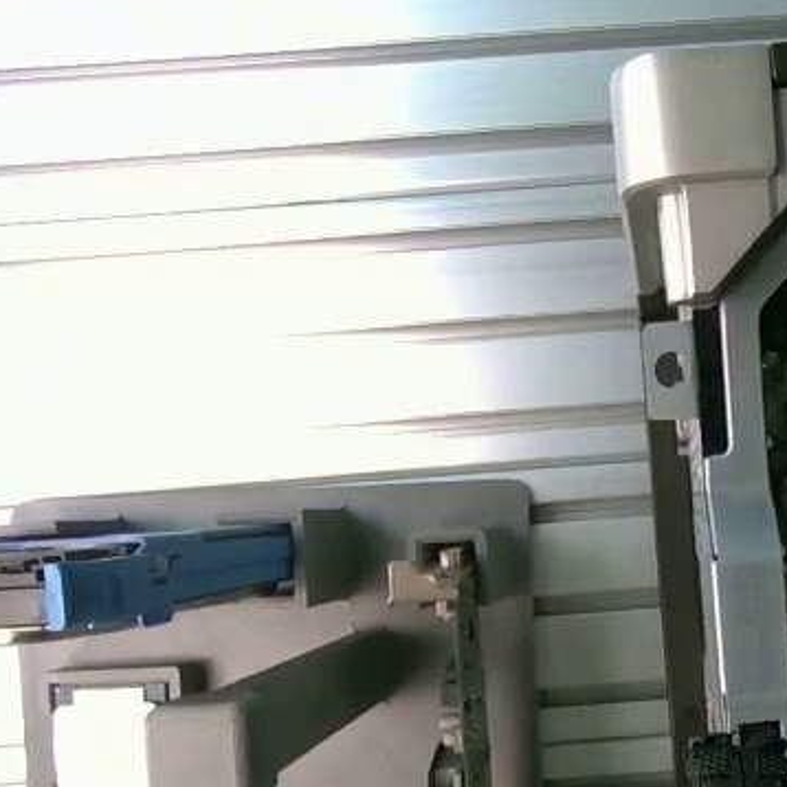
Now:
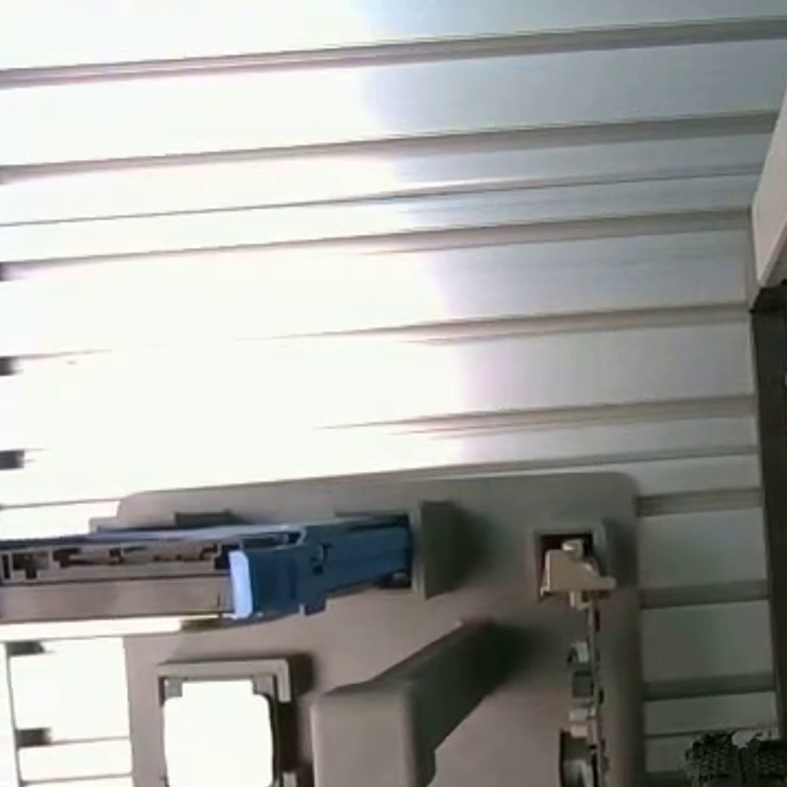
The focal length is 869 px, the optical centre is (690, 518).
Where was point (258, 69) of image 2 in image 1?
[151, 75]
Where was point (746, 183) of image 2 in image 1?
hidden
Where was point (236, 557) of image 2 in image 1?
[50, 569]
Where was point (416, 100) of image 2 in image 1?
[310, 107]
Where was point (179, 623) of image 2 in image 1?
[9, 635]
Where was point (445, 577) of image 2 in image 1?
[334, 584]
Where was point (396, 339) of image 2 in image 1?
[291, 347]
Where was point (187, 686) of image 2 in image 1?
[78, 694]
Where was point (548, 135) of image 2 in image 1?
[442, 142]
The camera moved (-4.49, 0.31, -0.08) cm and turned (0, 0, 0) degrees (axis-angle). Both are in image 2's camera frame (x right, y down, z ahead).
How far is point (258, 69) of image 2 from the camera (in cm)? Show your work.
Match in image 1: (151, 75)
Lens distortion: too large to triangulate
Depth by eye ≈ 36.5 cm
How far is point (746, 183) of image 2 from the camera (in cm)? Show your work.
Match in image 1: hidden, so can't triangulate
Depth by eye ≈ 36.6 cm
